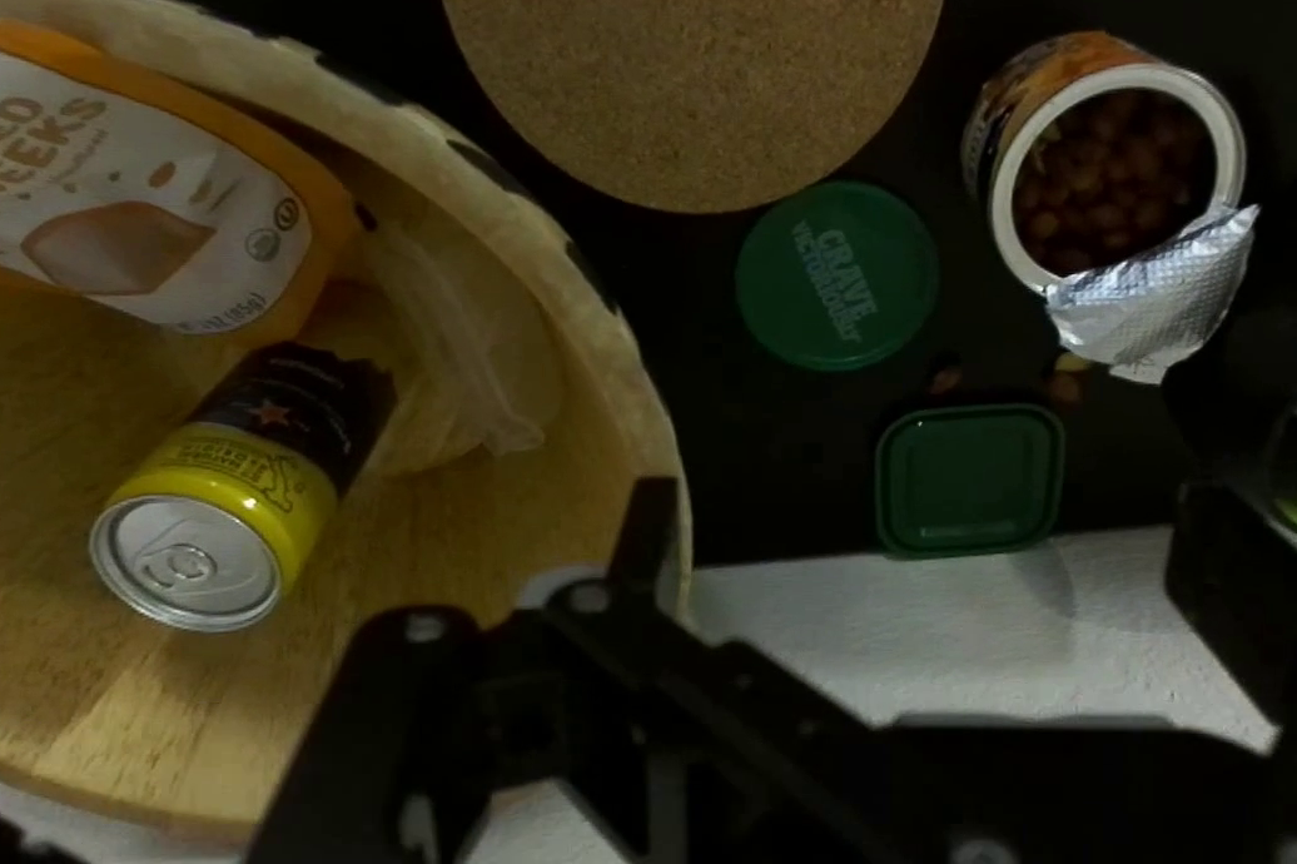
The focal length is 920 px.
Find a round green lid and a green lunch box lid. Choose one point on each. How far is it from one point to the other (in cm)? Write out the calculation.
Round green lid: pixel (839, 248), depth: about 38.9 cm
Green lunch box lid: pixel (968, 458), depth: about 44.7 cm
Gap in the image plane: about 11.5 cm
Depth gap = 44.7 - 38.9 = 5.8 cm
Total distance = sqrt(gap in the image plane^2 + depth gap^2) = sqrt(11.5^2 + 5.8^2) = 12.9 cm
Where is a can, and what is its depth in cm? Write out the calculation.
Position in the image: (210, 524)
Edges: (154, 619), (316, 350)
Apparent size = sqrt((316 - 154)^2 + (619 - 350)^2) = 314 px
Physical size: about 10.1 cm
Depth = focal length * physical size / apparent size = 920 * 10.1 / 314 = 29.6 cm
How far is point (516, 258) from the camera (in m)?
0.233
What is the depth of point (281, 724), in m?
0.378
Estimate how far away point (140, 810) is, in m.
0.349
